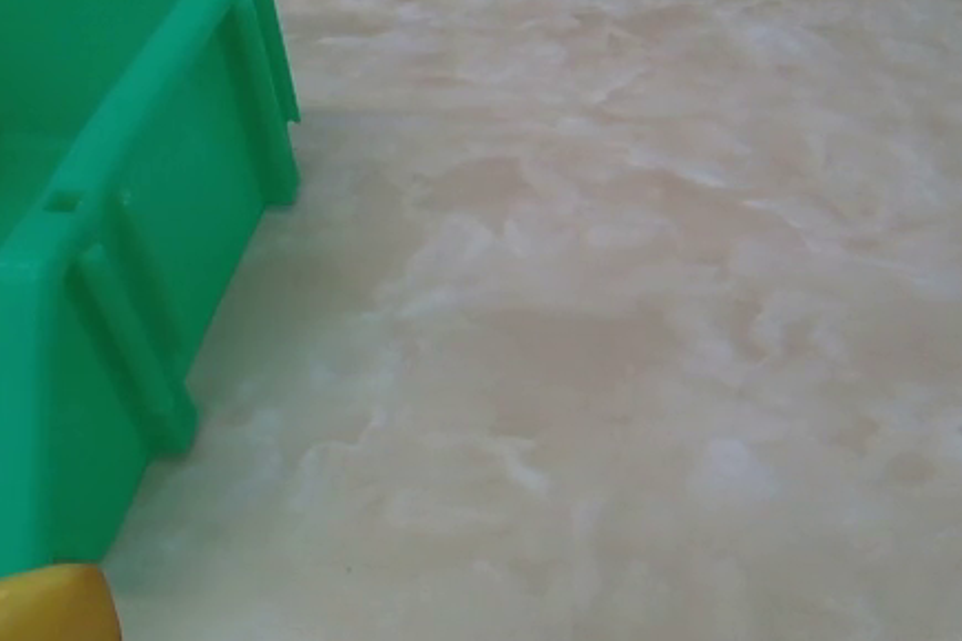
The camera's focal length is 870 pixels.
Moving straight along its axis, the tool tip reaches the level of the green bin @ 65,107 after 0.209 m.
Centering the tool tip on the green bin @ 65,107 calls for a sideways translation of 0.154 m to the left.
